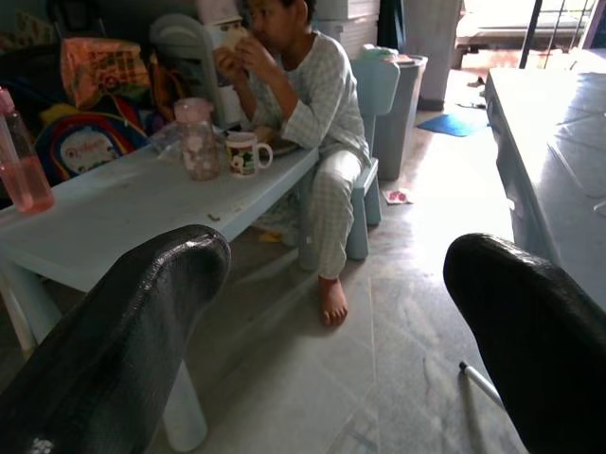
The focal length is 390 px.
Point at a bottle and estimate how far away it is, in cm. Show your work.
Position in the image: (192, 111)
Edge pixels: (192, 99), (202, 179)
Span in pixels = √((202 − 192)² + (179 − 99)²) = 81 px
Actual span ≈ 19.4 cm
Distance from the camera = focal length × actual span ÷ span in pixels = 390 × 19.4 ÷ 81 = 93.4 cm
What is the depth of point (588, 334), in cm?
6.1
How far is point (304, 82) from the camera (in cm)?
109.6
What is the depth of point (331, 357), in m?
1.088
